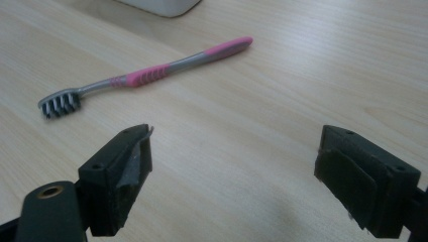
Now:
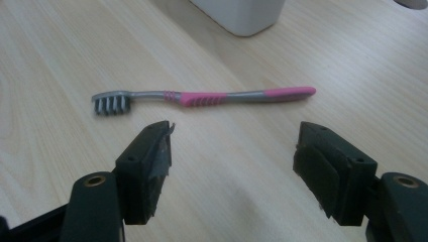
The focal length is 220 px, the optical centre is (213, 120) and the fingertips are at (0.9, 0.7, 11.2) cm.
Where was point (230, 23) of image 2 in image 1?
[160, 7]
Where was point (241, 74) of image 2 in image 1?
[181, 46]
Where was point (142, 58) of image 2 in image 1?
[83, 60]
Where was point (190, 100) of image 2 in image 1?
[135, 79]
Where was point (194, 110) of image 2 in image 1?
[144, 88]
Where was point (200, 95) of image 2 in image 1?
[143, 71]
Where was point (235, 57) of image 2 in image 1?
[173, 35]
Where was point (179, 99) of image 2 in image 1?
[125, 81]
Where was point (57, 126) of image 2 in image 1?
[9, 141]
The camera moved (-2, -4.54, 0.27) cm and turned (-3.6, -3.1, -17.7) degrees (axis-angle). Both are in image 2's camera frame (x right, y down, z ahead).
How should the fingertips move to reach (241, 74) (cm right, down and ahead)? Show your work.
In image 1: (181, 46)
Lens distortion: small
With the camera's turn undone = (181, 46) rotated by (3.6, 3.1, 17.7) degrees = (219, 26)
Disparity in y = 26 − 74 = -48 px
Pixels from centre = 26 − 120 = -94 px
Depth = (focal length × move down − pixels from centre × move ahead) ÷ disparity = (220 × (-4.54) − (-94) × 0.27) ÷ (-48) = (-998.8 − (-25.38)) ÷ (-48) = -973.42 ÷ (-48) = 20.3 cm
Right of the camera = (x − centre x) × depth ÷ focal length = (241 − 213) × 20.3 ÷ 220 = 2.6 cm
Down from the camera = (y − centre y) × depth ÷ focal length = (74 − 120) × 20.3 ÷ 220 = -4.2 cm
From the fingertips = (right, down, depth) − fingertips = (2.6, -4.2, 20.3) − (0.9, 0.7, 11.2) = (1.7, -4.9, 9.1) cm
Would the fingertips close on that exact spot? no
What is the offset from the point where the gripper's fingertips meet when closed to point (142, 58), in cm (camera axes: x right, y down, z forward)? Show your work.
In image 1: (83, 60)
Lens distortion: small
With the camera's turn undone = (83, 60) rotated by (3.6, 3.1, 17.7) degrees = (122, 12)
Disparity in y = 12 − 58 = -46 px
Pixels from centre = 12 − 120 = -108 px
Depth = (focal length × move down − pixels from centre × move ahead) ÷ disparity = (220 × (-4.54) − (-108) × 0.27) ÷ (-46) = (-998.8 − (-29.16)) ÷ (-46) = -969.64 ÷ (-46) = 21.1 cm
Right of the camera = (x − centre x) × depth ÷ focal length = (142 − 213) × 21.1 ÷ 220 = -6.8 cm
Down from the camera = (y − centre y) × depth ÷ focal length = (58 − 120) × 21.1 ÷ 220 = -5.9 cm
From the fingertips = (right, down, depth) − fingertips = (-6.8, -5.9, 21.1) − (0.9, 0.7, 11.2) = (-7.7, -6.6, 9.9) cm
Would the fingertips close on that exact spot? no
